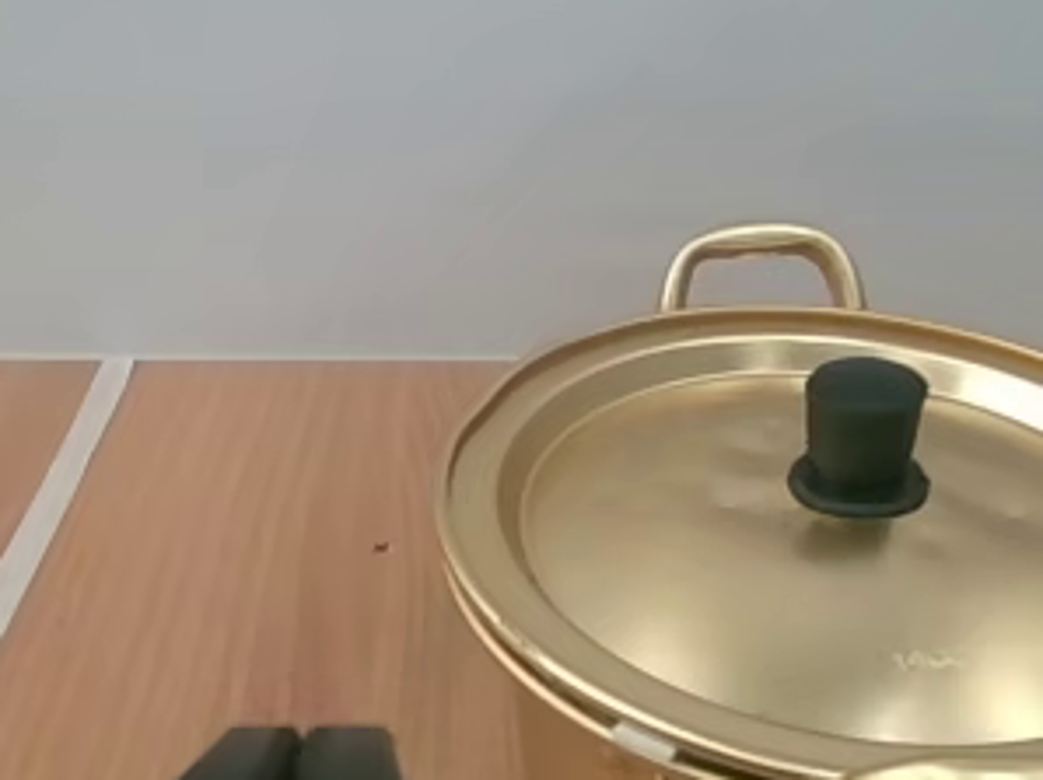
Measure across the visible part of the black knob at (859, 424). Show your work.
Actual span ≈ 3.2 cm
Endpoints: (859, 358), (859, 515)
Span in the image = 515 - 358 = 157 px
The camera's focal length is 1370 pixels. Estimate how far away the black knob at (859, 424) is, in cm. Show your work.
Depth = focal length × actual span / span in the image = 1370 × 3.2 / 157 = 27.9 cm
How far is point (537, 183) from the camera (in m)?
0.463
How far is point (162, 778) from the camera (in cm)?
31.3
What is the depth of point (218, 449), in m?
0.446
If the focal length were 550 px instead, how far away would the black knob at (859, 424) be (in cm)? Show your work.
Depth = focal length × actual span / span in the image = 550 × 3.2 / 157 = 11.2 cm
